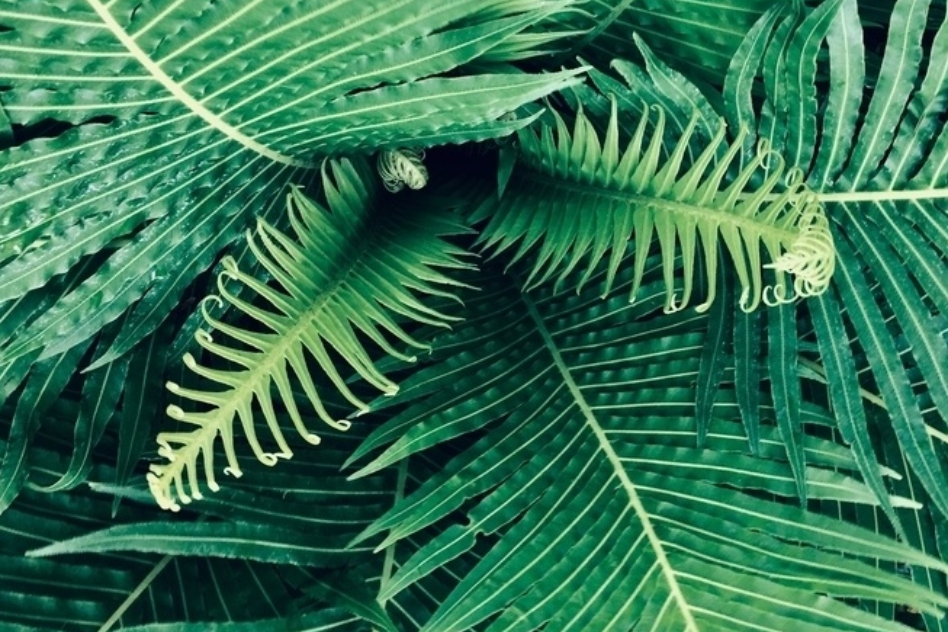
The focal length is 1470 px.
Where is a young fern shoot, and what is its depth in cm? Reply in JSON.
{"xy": [661, 209], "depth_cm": 71.9}
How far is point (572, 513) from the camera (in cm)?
75.7
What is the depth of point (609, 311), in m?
0.853
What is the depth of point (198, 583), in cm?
82.1
